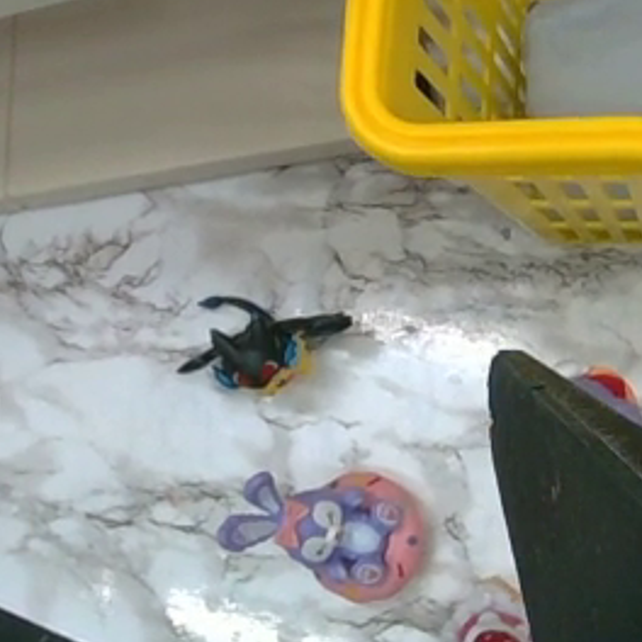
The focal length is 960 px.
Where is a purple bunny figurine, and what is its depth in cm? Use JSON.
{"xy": [356, 528], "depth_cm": 46.2}
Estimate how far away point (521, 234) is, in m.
0.496
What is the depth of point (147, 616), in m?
0.519
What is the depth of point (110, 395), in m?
0.558
